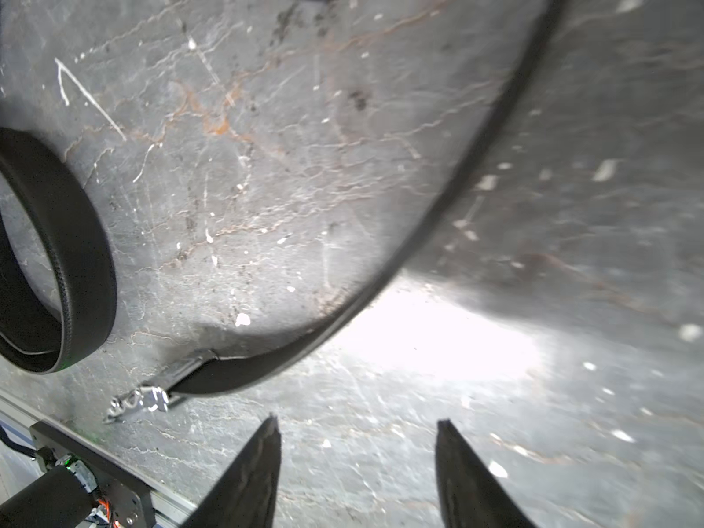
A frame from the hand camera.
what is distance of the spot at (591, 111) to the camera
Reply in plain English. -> In this image, the depth of the spot at (591, 111) is roughly 9.6cm.
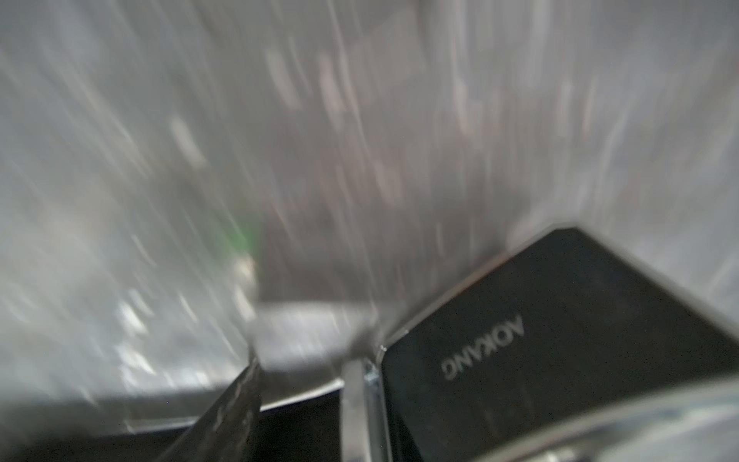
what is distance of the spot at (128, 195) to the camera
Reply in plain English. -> In this image, the depth of the spot at (128, 195) is roughly 6.5cm.
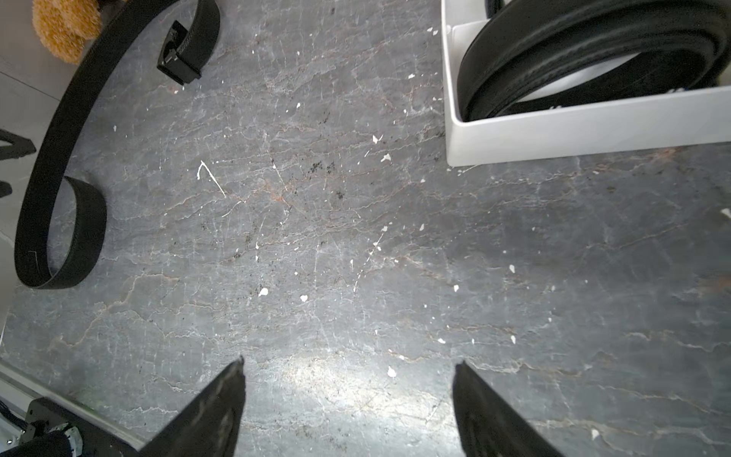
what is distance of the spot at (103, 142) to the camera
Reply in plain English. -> In this image, the depth of the spot at (103, 142) is roughly 42.2cm.
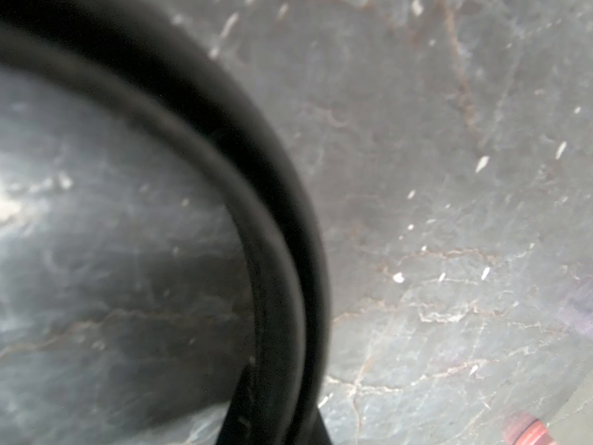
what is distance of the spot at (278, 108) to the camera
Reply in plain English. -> In this image, the depth of the spot at (278, 108) is roughly 6.3cm.
